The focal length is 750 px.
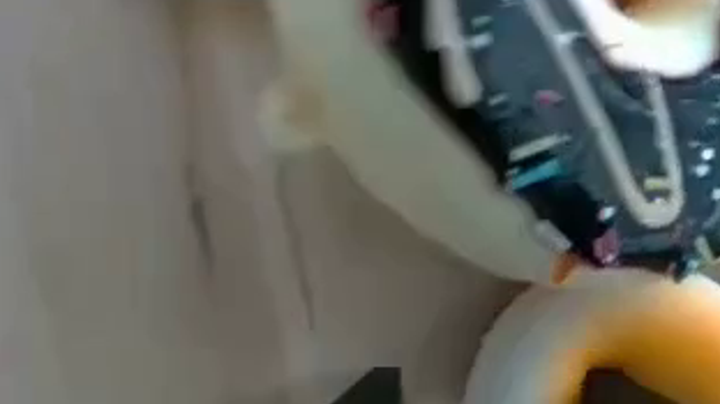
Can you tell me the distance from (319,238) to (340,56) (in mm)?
44

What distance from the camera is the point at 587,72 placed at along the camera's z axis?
0.072 m

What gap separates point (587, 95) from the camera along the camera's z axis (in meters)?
0.072

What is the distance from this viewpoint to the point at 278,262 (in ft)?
0.356

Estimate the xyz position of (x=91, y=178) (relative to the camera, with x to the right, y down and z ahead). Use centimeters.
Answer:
(-3.6, -0.3, 10.8)

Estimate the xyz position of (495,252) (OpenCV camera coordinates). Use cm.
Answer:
(1.4, 0.5, 7.9)

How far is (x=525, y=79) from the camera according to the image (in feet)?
0.228

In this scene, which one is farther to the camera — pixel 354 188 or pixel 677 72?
pixel 354 188

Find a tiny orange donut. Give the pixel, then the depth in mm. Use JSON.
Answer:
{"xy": [670, 363], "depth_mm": 95}

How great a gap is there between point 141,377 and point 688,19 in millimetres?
84

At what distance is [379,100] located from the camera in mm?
70

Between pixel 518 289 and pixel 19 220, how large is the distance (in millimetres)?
70

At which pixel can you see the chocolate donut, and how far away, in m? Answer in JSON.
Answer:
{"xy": [615, 33], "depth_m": 0.075}

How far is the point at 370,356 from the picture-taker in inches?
4.27

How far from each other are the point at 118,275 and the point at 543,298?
2.30 inches

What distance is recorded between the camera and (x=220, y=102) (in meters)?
0.109

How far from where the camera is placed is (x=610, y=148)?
0.241 ft

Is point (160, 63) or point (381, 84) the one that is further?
point (160, 63)
